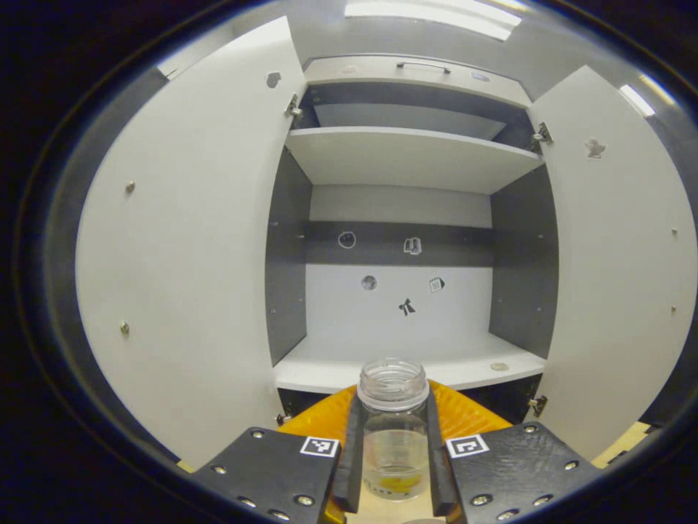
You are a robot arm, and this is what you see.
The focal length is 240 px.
distance from camera to the spot at (433, 324) ... 23 inches
range to the spot at (403, 412) ... 4 inches
the cabinet at (399, 330) camera depth ... 23 inches
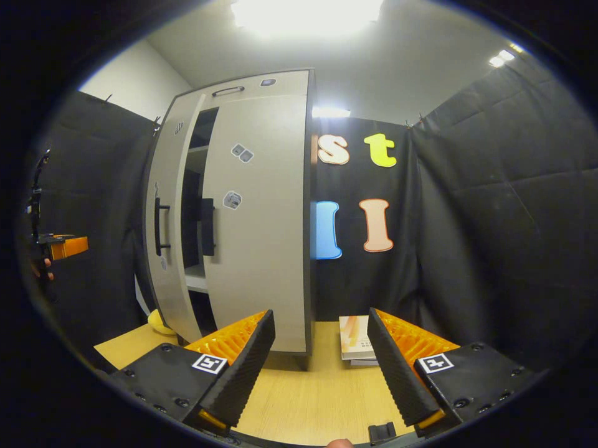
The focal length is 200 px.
distance from camera to the spot at (365, 198) ... 40 inches
range to the books at (354, 339) ... 22 inches
the spot at (445, 178) camera depth ... 30 inches
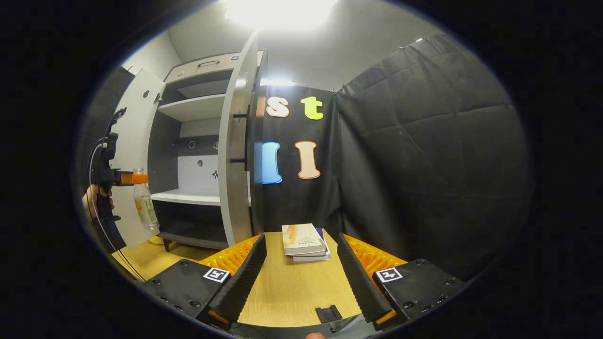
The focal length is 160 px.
distance from camera to the spot at (345, 205) ... 42 inches
range to the spot at (316, 193) ... 44 inches
the spot at (347, 207) camera depth ... 41 inches
